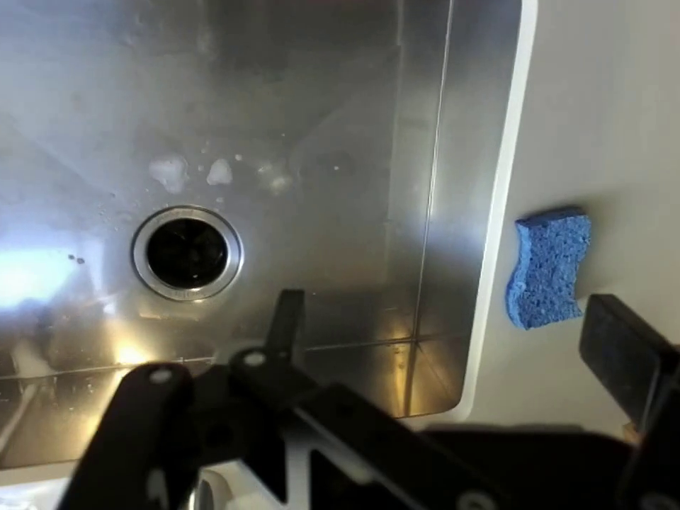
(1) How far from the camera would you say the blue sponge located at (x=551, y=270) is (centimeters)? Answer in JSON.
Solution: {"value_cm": 44.9}
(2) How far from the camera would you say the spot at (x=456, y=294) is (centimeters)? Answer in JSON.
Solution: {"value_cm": 58.6}
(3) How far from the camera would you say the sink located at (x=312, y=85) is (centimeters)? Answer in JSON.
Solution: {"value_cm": 53.9}
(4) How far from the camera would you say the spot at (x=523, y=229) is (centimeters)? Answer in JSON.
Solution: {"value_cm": 43.8}
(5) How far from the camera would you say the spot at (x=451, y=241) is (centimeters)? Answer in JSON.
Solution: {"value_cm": 59.2}
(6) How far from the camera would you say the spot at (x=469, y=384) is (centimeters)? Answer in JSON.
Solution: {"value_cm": 51.9}
